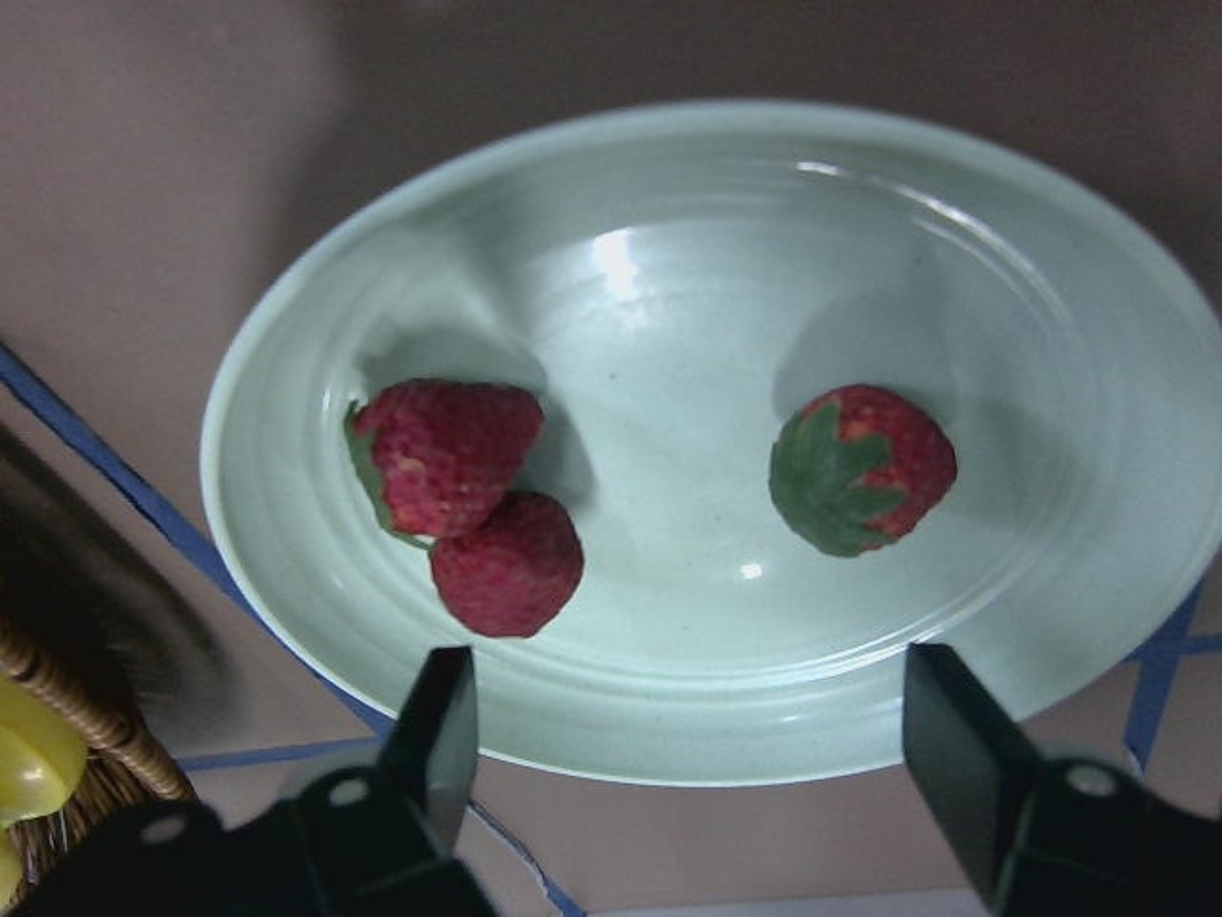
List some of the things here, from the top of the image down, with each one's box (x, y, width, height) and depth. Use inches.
- white oval plate: [202, 101, 1020, 684], 6.0 in
- red strawberry: [346, 378, 198, 159], 6.1 in
- red strawberry: [769, 384, 188, 172], 6.1 in
- red strawberry: [430, 491, 154, 147], 7.1 in
- brown wicker basket: [0, 609, 195, 295], 8.9 in
- yellow fruit: [0, 676, 88, 147], 9.0 in

